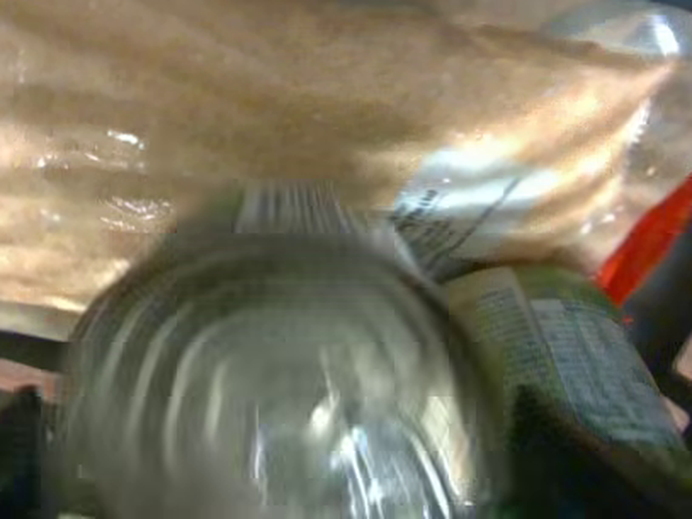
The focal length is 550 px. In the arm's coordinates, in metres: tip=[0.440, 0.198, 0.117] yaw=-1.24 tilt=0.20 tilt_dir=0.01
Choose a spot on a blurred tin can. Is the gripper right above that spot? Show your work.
Blurred tin can: at (271, 366)
Spot straight below the gripper: (279, 413)
Error right in the picture ≈ -0.002 m
Error up in the picture ≈ 0.018 m
Picture right, in the arm's axes = (cos(yaw), sin(yaw)) = (cos(-1.24), sin(-1.24)) = (0.325, -0.946)
Picture up, in the arm's axes = (-sin(yaw), cos(yaw)) = (0.946, 0.325)
Move = error right × picture right + error up × picture up = -0.002 × (0.325, -0.946) + 0.018 × (0.946, 0.325) = (0.016, 0.008) m
New position = tip + move = (0.440, 0.198) + (0.016, 0.008) = (0.456, 0.206) m
Length of the move = √(0.016² + 0.008²) = 0.018 m
Lined up (within 0.02 m)? 0.018 < 0.02, so yes
